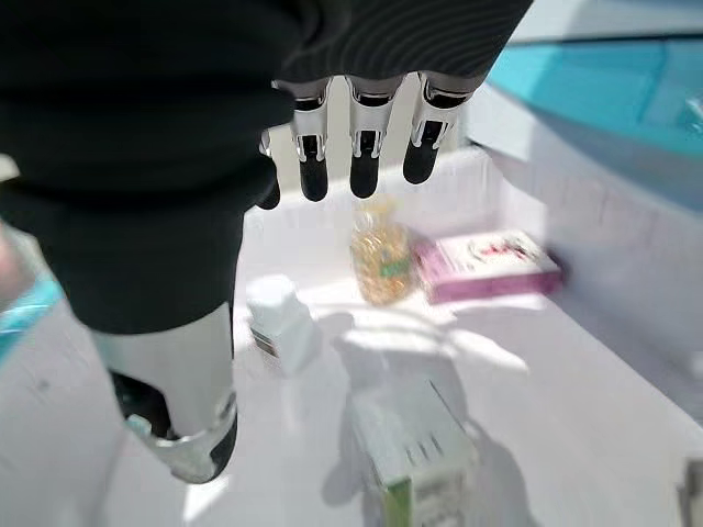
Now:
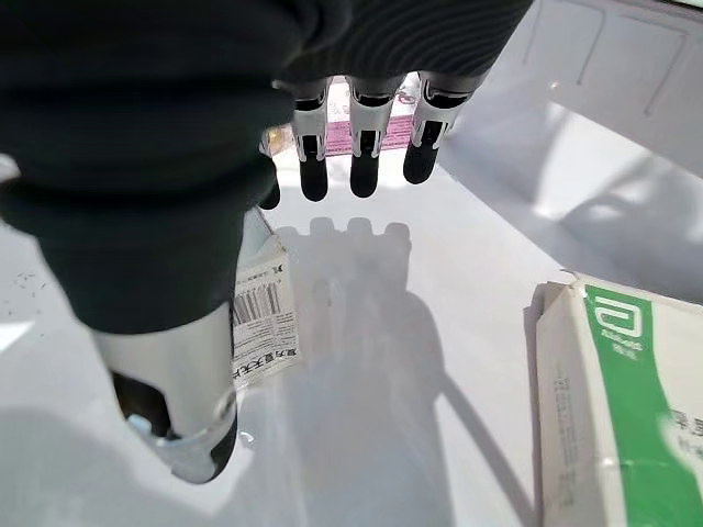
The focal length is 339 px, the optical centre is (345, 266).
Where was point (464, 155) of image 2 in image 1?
[583, 312]
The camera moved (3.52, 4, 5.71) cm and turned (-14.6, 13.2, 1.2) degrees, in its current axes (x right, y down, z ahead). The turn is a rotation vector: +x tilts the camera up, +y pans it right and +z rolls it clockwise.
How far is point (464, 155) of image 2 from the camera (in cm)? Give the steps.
Match in image 1: (583, 312)
Lens distortion: small
Corrected for the turn = (583, 312) rotated by (14.6, -13.2, -1.2) degrees = (481, 221)
Disparity in y = 221 - 155 = 66 px
Pixels from centre = 221 - 266 = -45 px
Depth = (focal length · move down - pixels from centre · move ahead) / disparity = (339 · 4 - (-45) · 5.71) / 66 = (1356 - (-256.95)) / 66 = 1612.95 / 66 = 24.4 cm
